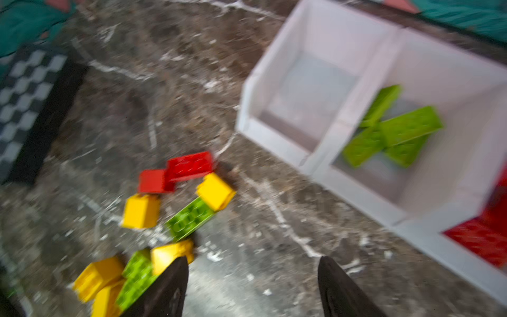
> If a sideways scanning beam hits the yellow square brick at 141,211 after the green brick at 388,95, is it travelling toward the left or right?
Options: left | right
left
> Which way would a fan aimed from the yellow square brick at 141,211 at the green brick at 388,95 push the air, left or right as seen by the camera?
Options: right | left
right
